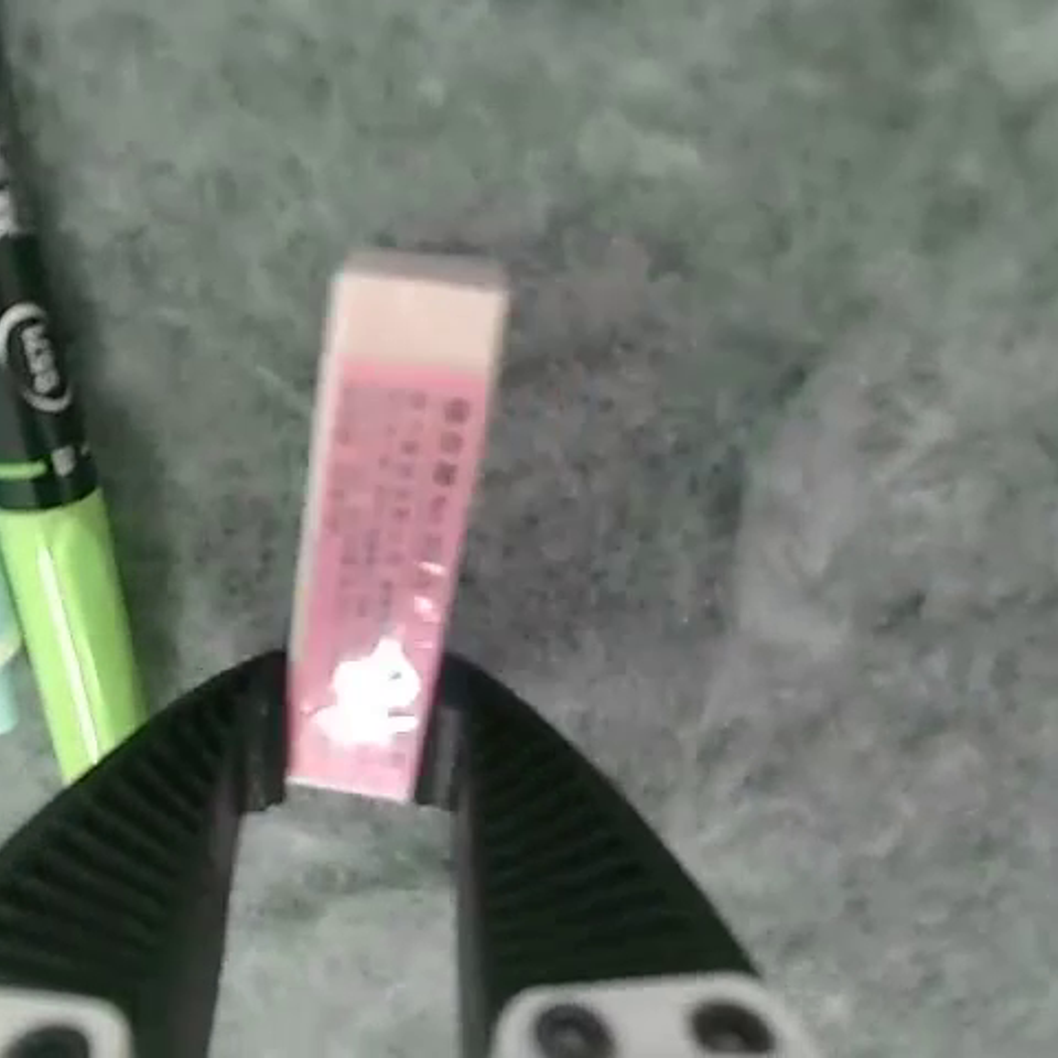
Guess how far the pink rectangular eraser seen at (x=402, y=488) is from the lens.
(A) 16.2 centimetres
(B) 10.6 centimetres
(B) 10.6 centimetres
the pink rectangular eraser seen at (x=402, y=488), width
1.8 centimetres
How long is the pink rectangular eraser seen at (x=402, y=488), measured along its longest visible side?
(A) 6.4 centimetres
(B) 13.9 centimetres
(A) 6.4 centimetres
